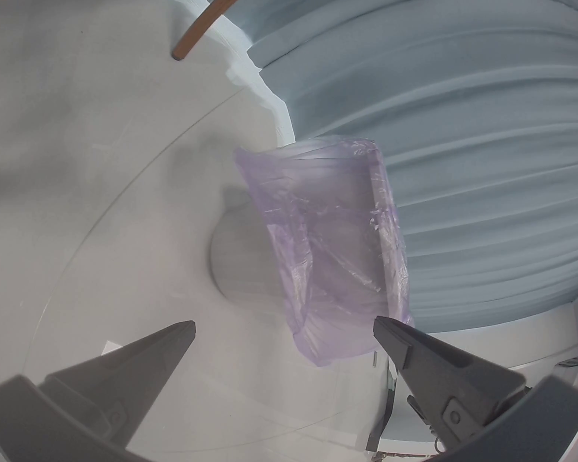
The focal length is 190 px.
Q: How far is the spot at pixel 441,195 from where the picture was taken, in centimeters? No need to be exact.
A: 57
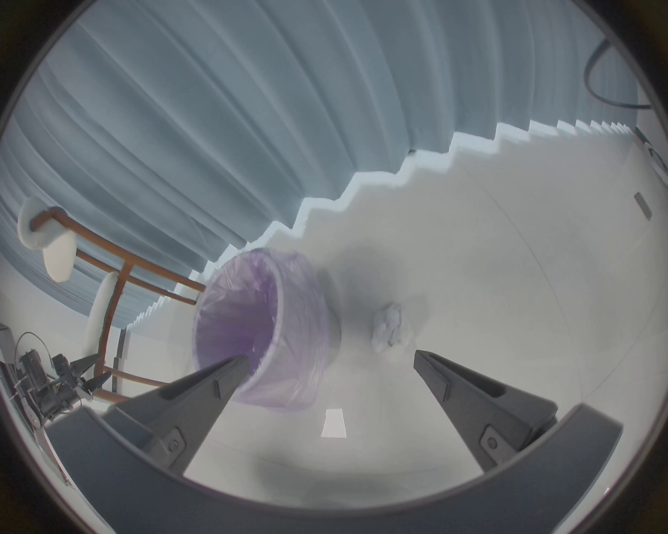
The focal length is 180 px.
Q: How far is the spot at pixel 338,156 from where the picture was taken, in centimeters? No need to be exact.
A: 49
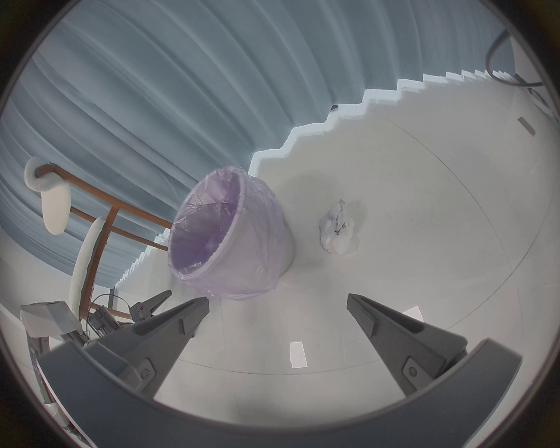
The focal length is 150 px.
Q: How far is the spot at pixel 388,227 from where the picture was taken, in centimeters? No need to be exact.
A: 29
